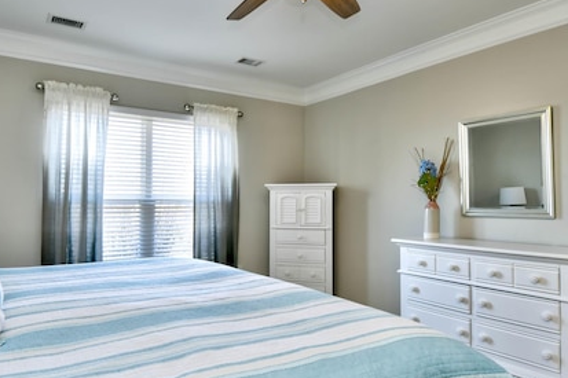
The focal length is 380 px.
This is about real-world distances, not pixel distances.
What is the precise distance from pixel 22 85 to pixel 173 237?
1.91 meters

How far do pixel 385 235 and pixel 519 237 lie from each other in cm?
110

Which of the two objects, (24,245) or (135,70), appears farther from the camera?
(135,70)

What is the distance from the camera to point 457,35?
10.9ft

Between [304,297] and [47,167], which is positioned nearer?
[304,297]

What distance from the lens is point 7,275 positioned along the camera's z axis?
1920 millimetres

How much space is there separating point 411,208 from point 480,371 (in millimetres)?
2562

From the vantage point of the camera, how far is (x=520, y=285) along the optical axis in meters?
2.61

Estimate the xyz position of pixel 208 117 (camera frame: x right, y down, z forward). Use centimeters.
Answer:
(-81, -75, 392)

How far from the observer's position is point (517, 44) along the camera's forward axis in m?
3.12

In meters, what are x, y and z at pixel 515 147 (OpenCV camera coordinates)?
(1.67, -0.30, 3.11)

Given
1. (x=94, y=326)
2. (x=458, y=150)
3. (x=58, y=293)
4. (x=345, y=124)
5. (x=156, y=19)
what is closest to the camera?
(x=94, y=326)

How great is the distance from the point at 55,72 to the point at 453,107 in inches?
135

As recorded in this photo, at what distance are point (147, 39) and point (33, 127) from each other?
1231 millimetres

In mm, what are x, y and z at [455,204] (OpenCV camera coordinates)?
(1385, 129, 3394)

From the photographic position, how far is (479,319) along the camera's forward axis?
2755mm

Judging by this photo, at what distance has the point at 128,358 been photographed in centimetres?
96

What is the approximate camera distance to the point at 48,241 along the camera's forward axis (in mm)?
2948

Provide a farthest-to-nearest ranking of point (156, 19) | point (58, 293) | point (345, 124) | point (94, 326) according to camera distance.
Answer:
point (345, 124) > point (156, 19) > point (58, 293) > point (94, 326)

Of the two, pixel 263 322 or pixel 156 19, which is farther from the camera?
pixel 156 19

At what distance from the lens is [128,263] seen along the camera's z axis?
2.46m

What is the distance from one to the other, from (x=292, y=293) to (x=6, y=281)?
1.47 m

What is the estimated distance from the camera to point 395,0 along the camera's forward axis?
2.75 m
